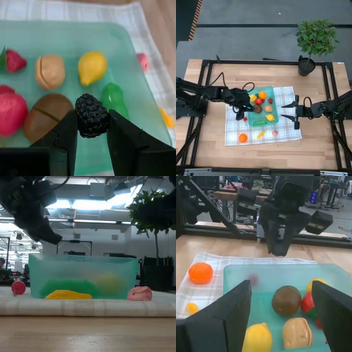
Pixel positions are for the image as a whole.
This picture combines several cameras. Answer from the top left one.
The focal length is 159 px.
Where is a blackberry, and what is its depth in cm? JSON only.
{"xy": [91, 116], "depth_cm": 9.7}
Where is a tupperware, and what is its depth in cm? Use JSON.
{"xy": [134, 63], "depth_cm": 20.9}
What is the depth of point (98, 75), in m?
0.23
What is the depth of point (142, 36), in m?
0.33
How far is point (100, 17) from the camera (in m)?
0.34
